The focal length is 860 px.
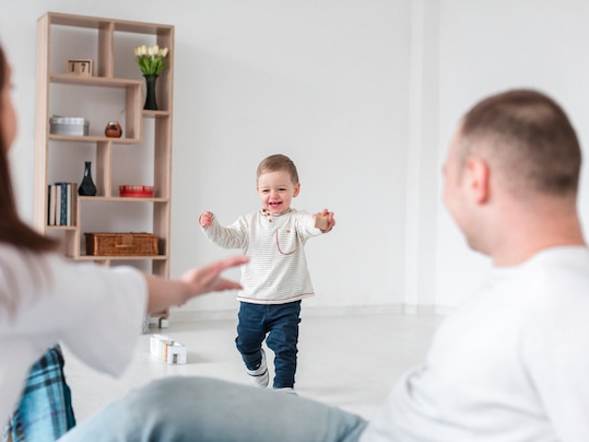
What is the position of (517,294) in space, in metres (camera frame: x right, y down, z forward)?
(0.26, 0.09, 1.02)

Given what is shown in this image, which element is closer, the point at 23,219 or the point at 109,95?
the point at 23,219

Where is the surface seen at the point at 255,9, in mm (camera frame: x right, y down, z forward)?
(-266, -1431, 5797)

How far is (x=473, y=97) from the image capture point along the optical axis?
5.92 meters

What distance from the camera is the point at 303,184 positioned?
598 cm

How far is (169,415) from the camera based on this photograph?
1.11 m

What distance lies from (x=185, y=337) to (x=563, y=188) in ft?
13.2

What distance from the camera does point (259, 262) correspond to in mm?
3535

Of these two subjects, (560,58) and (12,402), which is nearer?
(12,402)

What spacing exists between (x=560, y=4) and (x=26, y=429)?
4.64 m

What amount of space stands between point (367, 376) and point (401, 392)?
2.72m

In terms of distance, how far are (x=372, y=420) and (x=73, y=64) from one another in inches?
172

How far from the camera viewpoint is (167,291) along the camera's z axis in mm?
1139

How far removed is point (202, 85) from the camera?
5641 millimetres

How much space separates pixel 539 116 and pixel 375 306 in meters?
5.29

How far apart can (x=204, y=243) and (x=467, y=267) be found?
183cm

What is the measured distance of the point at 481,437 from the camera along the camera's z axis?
1044mm

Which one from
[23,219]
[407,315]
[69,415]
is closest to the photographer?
[23,219]

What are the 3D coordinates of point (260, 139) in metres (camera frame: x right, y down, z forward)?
(-0.23, -0.55, 5.82)

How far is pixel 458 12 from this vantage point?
608 cm

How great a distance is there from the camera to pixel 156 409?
43.8 inches

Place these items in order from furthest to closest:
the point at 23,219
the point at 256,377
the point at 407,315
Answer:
the point at 407,315 > the point at 256,377 > the point at 23,219

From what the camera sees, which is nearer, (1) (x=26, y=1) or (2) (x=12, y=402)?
(2) (x=12, y=402)
